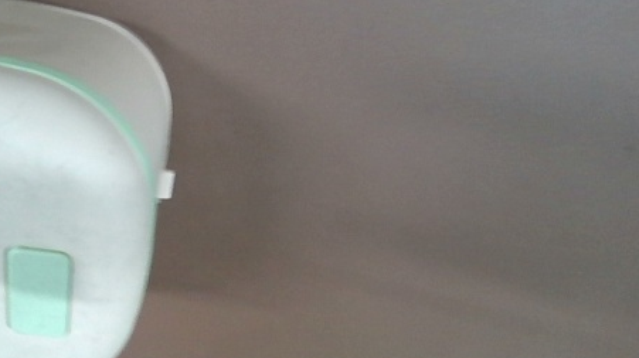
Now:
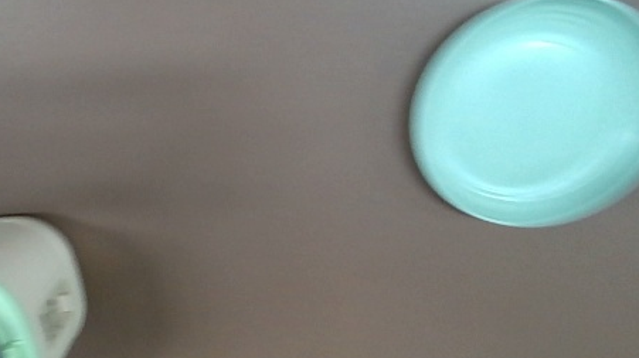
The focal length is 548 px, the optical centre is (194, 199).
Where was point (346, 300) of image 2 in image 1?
[513, 274]
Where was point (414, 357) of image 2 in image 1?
[548, 356]
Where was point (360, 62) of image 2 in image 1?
out of view
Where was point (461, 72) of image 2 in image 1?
out of view
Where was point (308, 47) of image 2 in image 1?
out of view
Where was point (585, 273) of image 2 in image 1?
out of view
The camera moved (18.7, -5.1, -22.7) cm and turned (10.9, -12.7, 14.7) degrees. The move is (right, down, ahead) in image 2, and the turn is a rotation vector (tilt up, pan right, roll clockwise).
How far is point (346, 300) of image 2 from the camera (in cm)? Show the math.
Match in image 1: (513, 274)
Lens distortion: small
Without the rotation = (513, 274) rotated by (-10.9, 12.7, -14.7) degrees = (745, 286)
Parallax in x = 745 - 346 = 399 px
Pixels from centre = 745 - 194 = 551 px
Depth = (focal length · move right - pixels from centre · move ahead) / parallax = (548 · 18.7 - 551 · (-22.7)) / 399 = (10247.6 - (-12507.7)) / 399 = 22755.3 / 399 = 57.0 cm
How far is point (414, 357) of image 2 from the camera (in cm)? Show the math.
Match in image 1: (548, 356)
Lens distortion: small
Without the rotation = (548, 356) rotated by (-10.9, 12.7, -14.7) degrees = (843, 379)
Parallax in x = 843 - 414 = 429 px
Pixels from centre = 843 - 194 = 649 px
Depth = (focal length · move right - pixels from centre · move ahead) / parallax = (548 · 18.7 - 649 · (-22.7)) / 429 = (10247.6 - (-14732.3)) / 429 = 24979.9 / 429 = 58.2 cm
